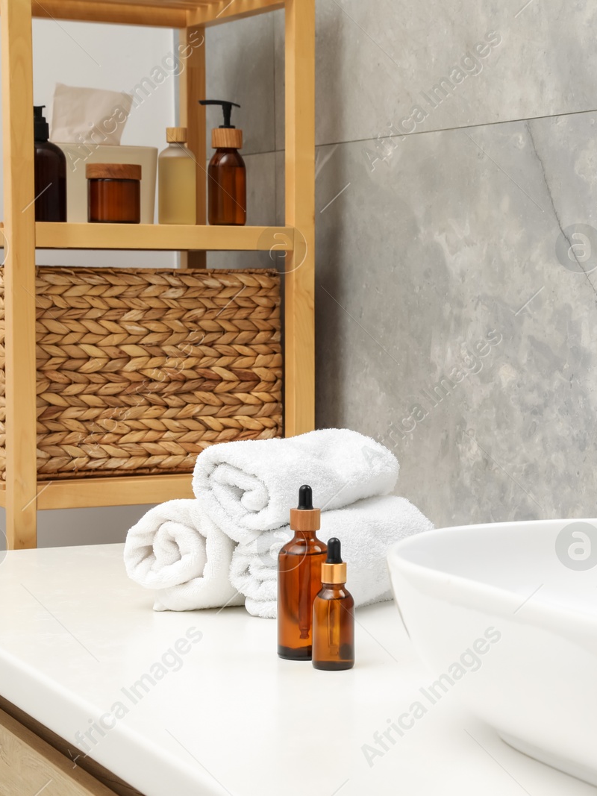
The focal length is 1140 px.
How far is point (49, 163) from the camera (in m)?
1.598
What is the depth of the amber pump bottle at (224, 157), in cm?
170.0
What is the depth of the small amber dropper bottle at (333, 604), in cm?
96.2
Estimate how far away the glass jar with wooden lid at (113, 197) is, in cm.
160.6
